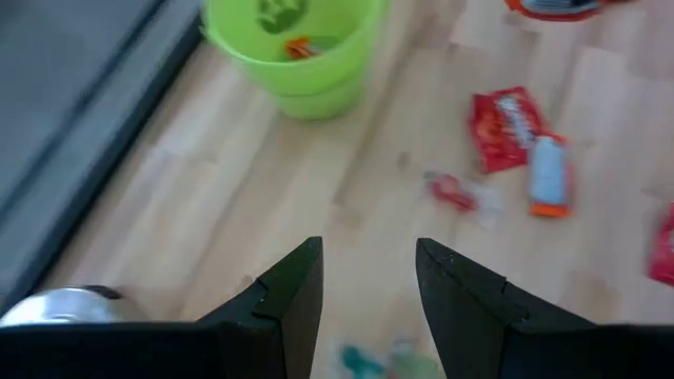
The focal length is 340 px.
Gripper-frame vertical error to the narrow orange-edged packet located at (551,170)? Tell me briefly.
Shift 1.2 inches down.
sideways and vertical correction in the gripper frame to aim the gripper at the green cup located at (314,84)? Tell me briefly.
It's 1.2 inches left and 1.7 inches up.
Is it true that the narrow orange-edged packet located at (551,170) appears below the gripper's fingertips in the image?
No.
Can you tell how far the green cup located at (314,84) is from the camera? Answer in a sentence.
Measured from the camera, the green cup located at (314,84) is 10.9 inches away.
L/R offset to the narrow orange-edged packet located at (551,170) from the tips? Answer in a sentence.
Taken left-right from the claw, the narrow orange-edged packet located at (551,170) is located 7.1 inches right.
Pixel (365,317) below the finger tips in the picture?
Yes.
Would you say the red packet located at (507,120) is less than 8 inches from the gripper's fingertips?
No
